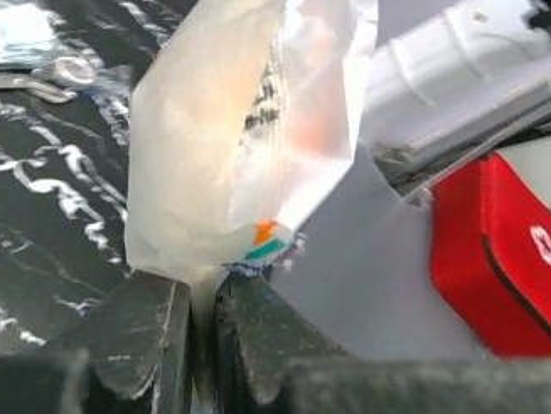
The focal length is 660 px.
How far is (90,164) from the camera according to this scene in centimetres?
56.9

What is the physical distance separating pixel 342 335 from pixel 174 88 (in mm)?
648

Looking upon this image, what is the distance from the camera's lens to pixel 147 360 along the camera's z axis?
0.245 feet

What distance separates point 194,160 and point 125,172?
0.511 meters

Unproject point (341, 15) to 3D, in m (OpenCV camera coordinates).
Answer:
(0.011, -0.034, 0.116)

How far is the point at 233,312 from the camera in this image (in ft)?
0.308

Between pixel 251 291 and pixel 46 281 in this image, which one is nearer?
pixel 251 291

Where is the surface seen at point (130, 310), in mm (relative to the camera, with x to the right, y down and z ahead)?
(-20, 15, 93)

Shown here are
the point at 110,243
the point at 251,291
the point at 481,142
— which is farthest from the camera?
the point at 481,142

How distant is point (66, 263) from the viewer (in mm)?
513

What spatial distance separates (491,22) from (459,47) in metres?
0.029

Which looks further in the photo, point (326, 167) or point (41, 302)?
point (41, 302)

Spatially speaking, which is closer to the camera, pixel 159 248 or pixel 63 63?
pixel 159 248

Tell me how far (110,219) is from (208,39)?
476 mm

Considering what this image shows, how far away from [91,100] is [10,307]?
0.720 feet

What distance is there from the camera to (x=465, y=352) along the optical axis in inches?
35.59

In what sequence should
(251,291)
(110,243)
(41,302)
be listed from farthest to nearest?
(110,243) > (41,302) > (251,291)

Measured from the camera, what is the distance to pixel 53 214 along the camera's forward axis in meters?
0.521

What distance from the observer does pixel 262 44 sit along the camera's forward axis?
0.353 ft

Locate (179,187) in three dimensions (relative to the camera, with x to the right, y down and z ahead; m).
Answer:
(-0.015, -0.003, 0.103)

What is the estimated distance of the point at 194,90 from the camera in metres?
0.105

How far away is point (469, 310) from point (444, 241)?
0.096m

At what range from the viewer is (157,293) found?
101 mm
